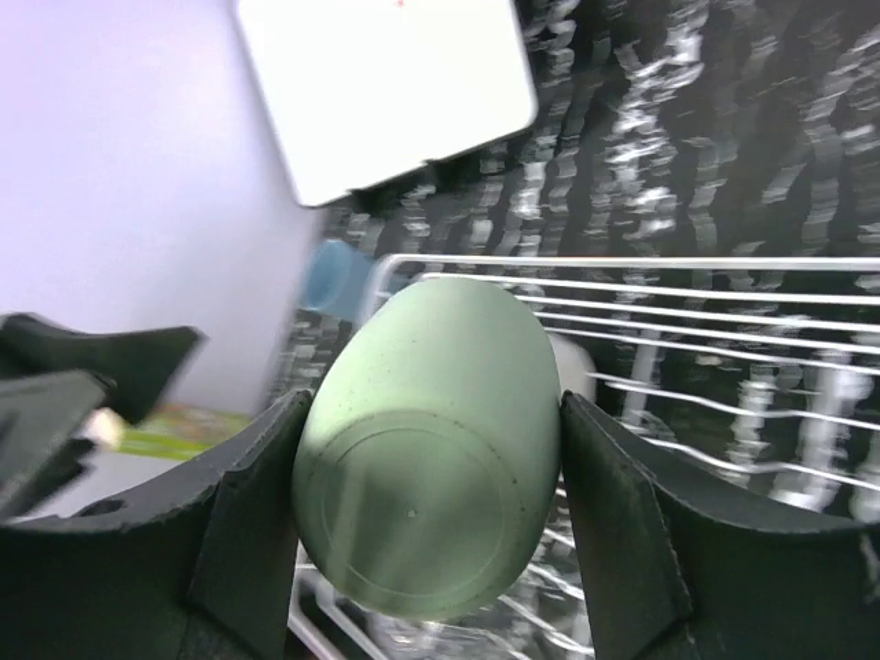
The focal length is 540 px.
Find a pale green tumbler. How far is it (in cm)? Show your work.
Location: (426, 466)
Endpoints: (311, 409), (556, 484)
Span in pixels = sqrt((556 - 311)^2 + (484 - 409)^2) = 256 px
Real span: about 5.4 cm
Distance = focal length * real span / span in pixels = 540 * 5.4 / 256 = 11.4 cm
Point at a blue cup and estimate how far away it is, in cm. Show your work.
Location: (332, 261)
Endpoints: (327, 316), (347, 244)
Span in pixels = sqrt((347 - 327)^2 + (316 - 244)^2) = 75 px
Real span: about 7.5 cm
Distance = focal length * real span / span in pixels = 540 * 7.5 / 75 = 54.0 cm
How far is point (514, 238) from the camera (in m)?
0.53
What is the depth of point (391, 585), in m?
0.11
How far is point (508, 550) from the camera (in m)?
0.11
